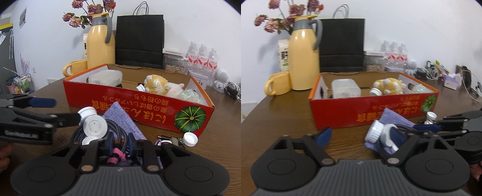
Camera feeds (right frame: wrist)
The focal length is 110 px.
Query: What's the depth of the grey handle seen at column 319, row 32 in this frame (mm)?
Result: 340 millimeters or so.
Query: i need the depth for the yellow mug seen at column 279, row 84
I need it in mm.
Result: It's roughly 354 millimeters from the lens.
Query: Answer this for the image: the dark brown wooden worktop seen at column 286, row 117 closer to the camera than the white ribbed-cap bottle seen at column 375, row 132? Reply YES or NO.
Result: NO
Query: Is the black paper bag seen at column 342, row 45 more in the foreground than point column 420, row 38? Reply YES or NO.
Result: YES
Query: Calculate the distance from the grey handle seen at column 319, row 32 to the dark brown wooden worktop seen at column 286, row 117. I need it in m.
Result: Around 0.312 meters, point to point.
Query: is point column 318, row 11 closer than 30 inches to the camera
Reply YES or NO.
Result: YES
